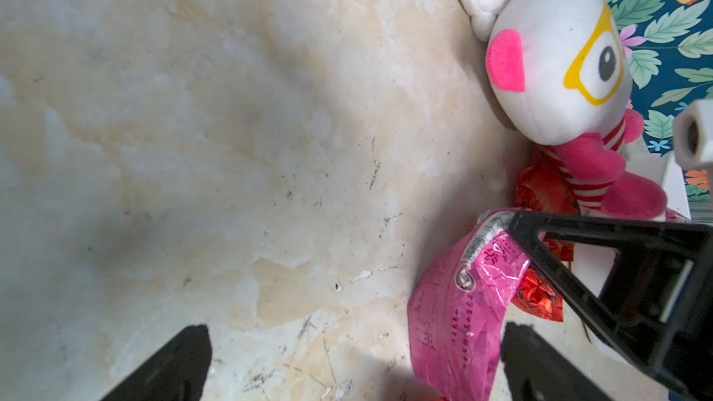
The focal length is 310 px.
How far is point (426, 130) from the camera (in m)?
0.217
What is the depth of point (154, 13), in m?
0.127
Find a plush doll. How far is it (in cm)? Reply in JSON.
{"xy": [562, 82], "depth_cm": 19.8}
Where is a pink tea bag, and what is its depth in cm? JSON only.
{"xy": [466, 288], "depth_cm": 17.0}
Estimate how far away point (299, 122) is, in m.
0.161
